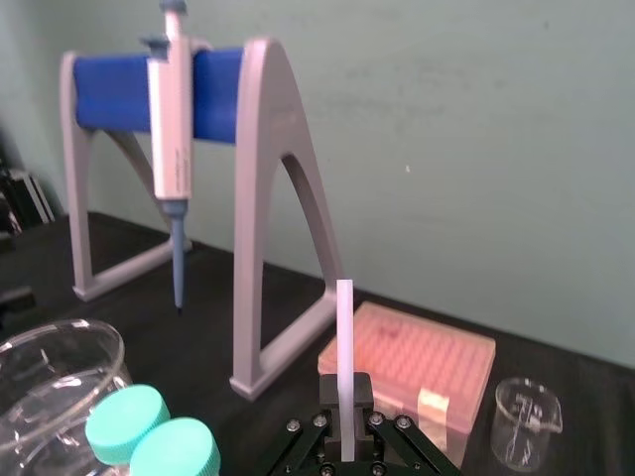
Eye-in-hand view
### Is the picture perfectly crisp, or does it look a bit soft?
A bit soft

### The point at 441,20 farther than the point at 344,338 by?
Around 37.7 cm

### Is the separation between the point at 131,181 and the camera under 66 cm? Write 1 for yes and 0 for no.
0

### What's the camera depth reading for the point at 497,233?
Around 62.6 cm

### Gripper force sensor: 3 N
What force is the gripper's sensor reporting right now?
3 N

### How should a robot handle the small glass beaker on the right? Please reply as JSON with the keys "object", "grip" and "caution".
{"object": "small glass beaker", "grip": "gentle grip on the sides", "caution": "glass can break, so avoid squeezing hard or knocking it"}

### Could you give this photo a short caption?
Lab bench with pipette and glassware

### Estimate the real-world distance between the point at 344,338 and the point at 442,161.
Around 52.6 cm

